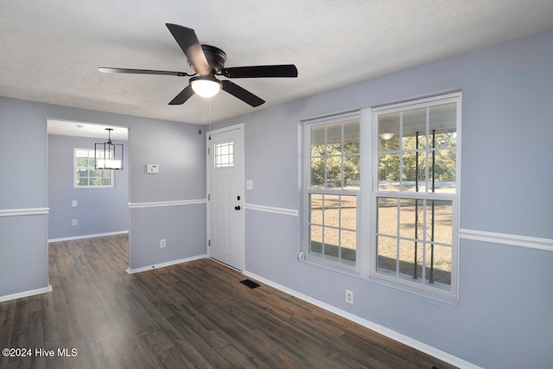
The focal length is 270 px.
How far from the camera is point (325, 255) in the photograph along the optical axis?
304 cm

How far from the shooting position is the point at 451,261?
2.16 m

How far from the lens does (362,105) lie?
260 centimetres

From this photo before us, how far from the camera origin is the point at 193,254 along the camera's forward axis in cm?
466

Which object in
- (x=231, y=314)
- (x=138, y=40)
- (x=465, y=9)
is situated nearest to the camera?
(x=465, y=9)

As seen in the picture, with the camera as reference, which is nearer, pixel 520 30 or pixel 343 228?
pixel 520 30

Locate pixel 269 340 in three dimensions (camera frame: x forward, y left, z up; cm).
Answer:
(240, 6, -137)

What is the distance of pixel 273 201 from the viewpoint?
11.5 feet

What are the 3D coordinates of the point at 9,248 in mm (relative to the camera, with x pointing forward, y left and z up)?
(3145, 3098, -741)

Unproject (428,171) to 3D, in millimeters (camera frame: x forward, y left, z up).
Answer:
(2283, -1275, 109)

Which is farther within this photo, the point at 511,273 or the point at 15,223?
the point at 15,223

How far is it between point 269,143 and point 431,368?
9.04ft

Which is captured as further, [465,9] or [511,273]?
[511,273]

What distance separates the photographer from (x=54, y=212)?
19.0 feet

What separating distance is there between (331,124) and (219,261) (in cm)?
292

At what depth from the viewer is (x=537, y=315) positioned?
1.74 m

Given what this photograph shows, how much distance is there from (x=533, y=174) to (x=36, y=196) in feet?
15.8

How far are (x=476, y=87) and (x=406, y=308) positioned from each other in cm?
182

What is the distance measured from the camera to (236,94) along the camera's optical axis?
211 centimetres

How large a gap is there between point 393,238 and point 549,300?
1047mm

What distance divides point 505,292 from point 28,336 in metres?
3.86

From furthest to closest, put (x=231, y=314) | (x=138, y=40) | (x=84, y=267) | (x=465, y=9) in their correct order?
1. (x=84, y=267)
2. (x=231, y=314)
3. (x=138, y=40)
4. (x=465, y=9)

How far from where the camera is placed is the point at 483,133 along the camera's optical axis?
6.33 feet
